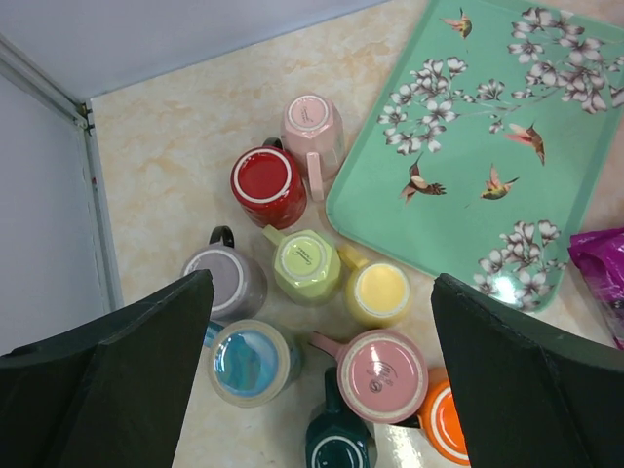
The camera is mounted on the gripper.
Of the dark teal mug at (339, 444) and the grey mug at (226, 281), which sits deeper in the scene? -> The grey mug
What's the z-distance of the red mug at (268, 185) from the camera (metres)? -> Roughly 0.450 metres
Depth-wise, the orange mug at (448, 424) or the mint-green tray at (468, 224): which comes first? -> The orange mug
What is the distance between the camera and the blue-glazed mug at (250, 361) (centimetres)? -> Roughly 37.4 centimetres
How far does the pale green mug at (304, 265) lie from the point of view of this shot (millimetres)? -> Roughly 397 millimetres
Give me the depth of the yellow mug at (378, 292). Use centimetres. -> Roughly 39.1 centimetres
